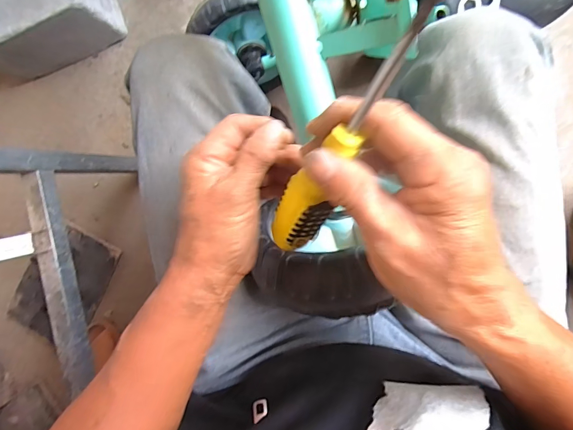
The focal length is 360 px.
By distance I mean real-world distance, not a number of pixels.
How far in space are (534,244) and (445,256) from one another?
0.647ft

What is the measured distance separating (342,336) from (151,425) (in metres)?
0.171

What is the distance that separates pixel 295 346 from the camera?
1.163 feet

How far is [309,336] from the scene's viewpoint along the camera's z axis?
362mm

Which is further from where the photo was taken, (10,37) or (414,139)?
(10,37)

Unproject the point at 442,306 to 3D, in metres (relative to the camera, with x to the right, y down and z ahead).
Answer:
(0.073, 0.042, 0.173)

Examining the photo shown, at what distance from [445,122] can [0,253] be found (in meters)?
0.544

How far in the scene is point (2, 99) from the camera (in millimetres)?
828

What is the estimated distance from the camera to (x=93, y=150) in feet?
2.795

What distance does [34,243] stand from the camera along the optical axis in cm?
49.2

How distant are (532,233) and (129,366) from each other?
32.8 cm

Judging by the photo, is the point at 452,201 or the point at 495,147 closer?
the point at 452,201

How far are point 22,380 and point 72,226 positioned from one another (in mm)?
403

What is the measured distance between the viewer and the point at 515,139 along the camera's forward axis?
294mm

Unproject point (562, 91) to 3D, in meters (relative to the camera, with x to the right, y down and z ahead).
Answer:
(0.577, -0.260, 0.725)

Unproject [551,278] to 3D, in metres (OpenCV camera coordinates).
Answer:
(0.233, 0.054, 0.323)

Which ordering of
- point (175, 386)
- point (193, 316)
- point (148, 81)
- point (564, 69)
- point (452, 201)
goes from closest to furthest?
point (452, 201) < point (193, 316) < point (175, 386) < point (148, 81) < point (564, 69)

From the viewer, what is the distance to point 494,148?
296 millimetres

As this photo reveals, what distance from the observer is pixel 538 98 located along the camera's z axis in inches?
11.81

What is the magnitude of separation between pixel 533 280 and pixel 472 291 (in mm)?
184

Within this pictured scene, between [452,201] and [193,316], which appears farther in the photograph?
[193,316]

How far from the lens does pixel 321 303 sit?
0.278 metres

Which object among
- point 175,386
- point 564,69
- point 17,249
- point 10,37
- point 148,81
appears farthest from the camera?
point 564,69
